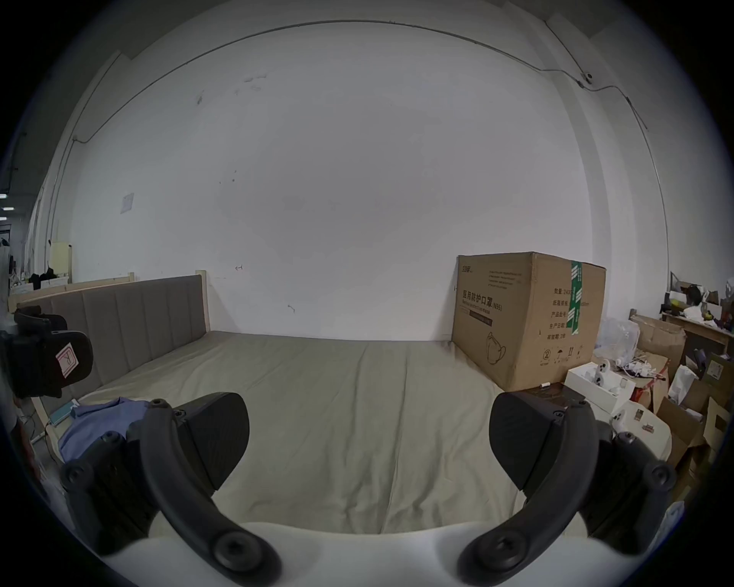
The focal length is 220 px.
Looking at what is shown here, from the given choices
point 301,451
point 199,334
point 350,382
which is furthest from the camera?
point 199,334

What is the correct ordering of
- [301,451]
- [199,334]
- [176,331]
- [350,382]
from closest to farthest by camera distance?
[301,451] < [350,382] < [176,331] < [199,334]

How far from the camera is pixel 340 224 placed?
1117 millimetres

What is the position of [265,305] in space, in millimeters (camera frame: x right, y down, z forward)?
(-586, 70, 1161)

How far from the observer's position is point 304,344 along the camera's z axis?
106.6cm

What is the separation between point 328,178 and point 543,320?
1.200 metres

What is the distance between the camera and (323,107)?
100.7 cm

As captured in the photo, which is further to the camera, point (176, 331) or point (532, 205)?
point (532, 205)

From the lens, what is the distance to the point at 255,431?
428mm

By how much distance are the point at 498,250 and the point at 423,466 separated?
3.935 ft

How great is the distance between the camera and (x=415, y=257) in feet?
3.776

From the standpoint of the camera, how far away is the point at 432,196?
1100mm

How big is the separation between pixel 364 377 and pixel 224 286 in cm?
99.4

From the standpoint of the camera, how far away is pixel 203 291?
109.5 cm

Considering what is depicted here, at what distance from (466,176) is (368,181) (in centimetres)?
57.9

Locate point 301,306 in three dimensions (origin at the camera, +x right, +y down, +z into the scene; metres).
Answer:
(-0.363, 0.069, 1.167)

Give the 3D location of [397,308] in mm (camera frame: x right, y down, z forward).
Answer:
(169, 84, 1185)

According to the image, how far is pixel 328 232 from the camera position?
1120 millimetres

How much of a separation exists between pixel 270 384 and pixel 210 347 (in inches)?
19.64

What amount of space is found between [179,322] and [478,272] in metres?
1.532

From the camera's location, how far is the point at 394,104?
100.8 cm

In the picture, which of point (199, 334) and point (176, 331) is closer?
point (176, 331)
